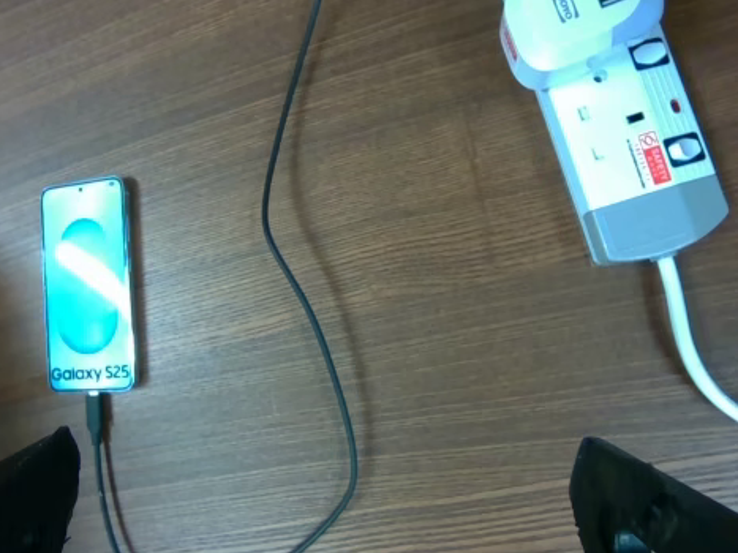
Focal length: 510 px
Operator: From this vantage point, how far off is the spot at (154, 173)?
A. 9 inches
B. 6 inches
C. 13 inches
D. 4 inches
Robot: C
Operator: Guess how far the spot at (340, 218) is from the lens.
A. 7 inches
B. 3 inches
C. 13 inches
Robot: C
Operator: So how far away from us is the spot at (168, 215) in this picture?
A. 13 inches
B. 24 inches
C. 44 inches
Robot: A
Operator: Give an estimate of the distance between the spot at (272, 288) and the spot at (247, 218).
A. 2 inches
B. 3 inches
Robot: A
